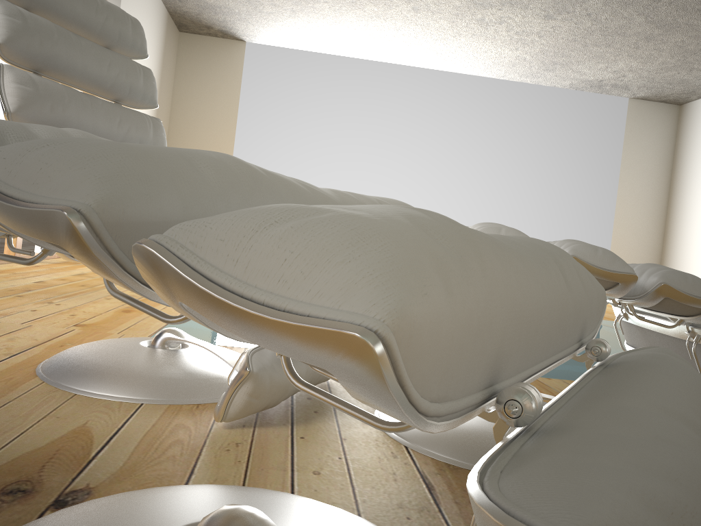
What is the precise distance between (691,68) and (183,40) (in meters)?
5.32

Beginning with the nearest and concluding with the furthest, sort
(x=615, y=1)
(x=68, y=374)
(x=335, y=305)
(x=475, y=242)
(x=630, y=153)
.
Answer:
1. (x=335, y=305)
2. (x=475, y=242)
3. (x=68, y=374)
4. (x=615, y=1)
5. (x=630, y=153)

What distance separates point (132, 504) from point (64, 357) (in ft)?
2.66

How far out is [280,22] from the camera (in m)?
6.08

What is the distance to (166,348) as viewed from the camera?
57.0 inches

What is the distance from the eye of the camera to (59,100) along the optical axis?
1408 millimetres

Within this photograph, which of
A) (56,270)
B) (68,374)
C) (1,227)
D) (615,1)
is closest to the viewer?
(1,227)

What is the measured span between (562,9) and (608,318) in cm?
253

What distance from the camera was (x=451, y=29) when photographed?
5.70 meters

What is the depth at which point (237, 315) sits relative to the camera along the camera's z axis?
0.22 meters

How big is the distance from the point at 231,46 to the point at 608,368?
6.88m

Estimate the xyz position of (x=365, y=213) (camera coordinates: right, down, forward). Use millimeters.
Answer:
(7, -14, 277)

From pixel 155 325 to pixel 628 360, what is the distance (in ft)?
5.95

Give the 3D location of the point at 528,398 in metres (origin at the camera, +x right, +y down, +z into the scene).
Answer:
(0.09, 0.08, 0.30)

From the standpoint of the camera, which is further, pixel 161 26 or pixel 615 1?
pixel 161 26

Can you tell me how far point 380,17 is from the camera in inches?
221

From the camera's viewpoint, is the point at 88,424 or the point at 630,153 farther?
the point at 630,153

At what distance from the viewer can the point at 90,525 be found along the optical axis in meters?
0.62

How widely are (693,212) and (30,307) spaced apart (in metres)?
6.89

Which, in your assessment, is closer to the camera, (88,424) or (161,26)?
(88,424)

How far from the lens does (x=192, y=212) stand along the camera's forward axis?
33cm

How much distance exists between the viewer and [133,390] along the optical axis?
1237 mm

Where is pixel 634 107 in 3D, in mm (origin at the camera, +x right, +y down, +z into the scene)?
(3407, -1647, 7269)
